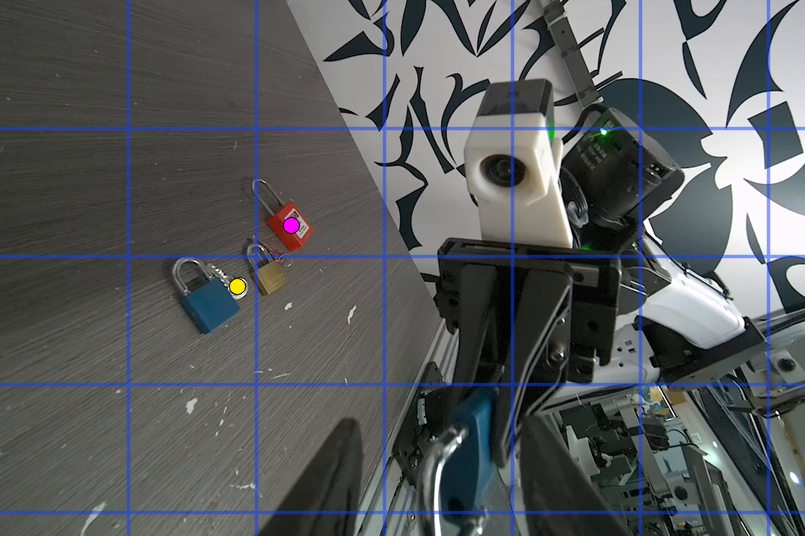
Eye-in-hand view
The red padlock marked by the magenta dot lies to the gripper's left.
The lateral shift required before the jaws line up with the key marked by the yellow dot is 7.6 inches to the left.
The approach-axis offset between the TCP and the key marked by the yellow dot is 9.0 inches.
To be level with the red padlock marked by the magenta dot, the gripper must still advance 12.9 inches.
